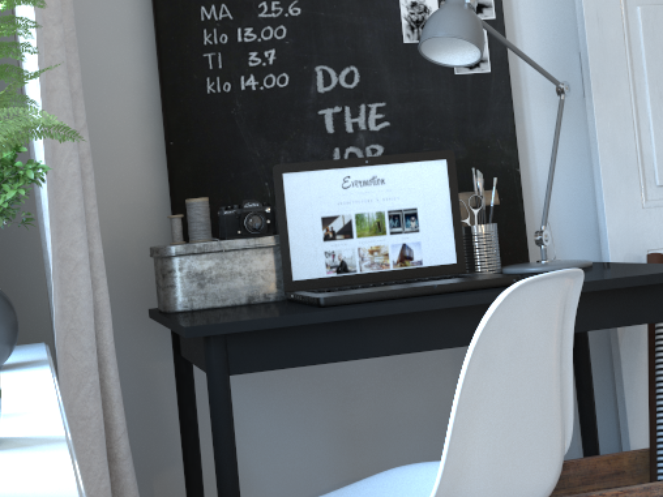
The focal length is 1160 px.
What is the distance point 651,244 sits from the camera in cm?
315

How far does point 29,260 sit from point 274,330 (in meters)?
0.88

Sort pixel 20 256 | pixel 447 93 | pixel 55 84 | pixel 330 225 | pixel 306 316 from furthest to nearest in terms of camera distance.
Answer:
pixel 447 93 > pixel 20 256 > pixel 330 225 > pixel 306 316 > pixel 55 84

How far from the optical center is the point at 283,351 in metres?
2.31

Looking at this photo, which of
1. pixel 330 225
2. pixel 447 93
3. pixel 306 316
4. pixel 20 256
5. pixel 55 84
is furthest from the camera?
pixel 447 93

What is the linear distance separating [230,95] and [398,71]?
0.46 metres

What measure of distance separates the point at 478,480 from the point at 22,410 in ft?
2.45

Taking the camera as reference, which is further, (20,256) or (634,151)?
(634,151)

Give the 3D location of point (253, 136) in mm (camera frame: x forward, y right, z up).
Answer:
(2967, -200, 289)

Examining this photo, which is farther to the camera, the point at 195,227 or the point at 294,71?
the point at 294,71

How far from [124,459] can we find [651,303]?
1.15 meters

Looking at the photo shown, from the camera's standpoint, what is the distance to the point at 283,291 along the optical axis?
2676 millimetres

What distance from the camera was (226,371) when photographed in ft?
7.44

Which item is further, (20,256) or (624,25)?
(624,25)

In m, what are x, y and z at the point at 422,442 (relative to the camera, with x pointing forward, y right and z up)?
(3.15, 0.24, -0.52)

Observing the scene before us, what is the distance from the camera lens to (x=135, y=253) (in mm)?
2947

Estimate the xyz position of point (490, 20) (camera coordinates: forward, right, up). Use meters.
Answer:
(3.14, 0.43, 0.62)

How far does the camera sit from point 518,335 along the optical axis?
180 centimetres

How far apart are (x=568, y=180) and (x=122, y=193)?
1240 millimetres

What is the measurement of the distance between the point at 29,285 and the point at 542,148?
4.72 feet

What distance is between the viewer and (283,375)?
10.0 feet

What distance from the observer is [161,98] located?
295 centimetres

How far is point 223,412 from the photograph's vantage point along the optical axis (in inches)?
89.1
